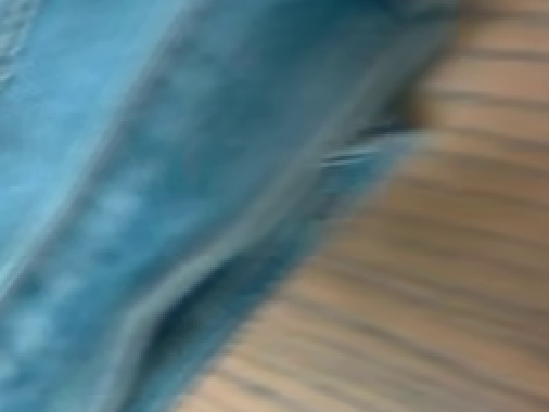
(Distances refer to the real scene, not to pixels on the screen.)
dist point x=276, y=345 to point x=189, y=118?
68mm
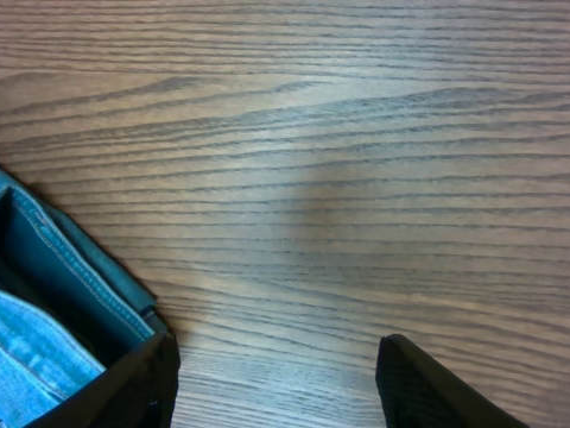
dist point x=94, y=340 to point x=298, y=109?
194mm
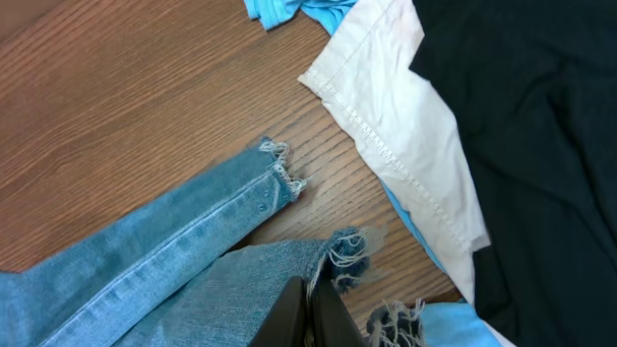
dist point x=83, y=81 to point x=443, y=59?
368mm
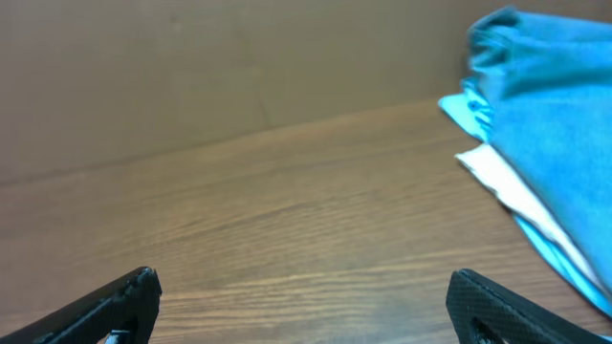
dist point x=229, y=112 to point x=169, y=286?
368mm
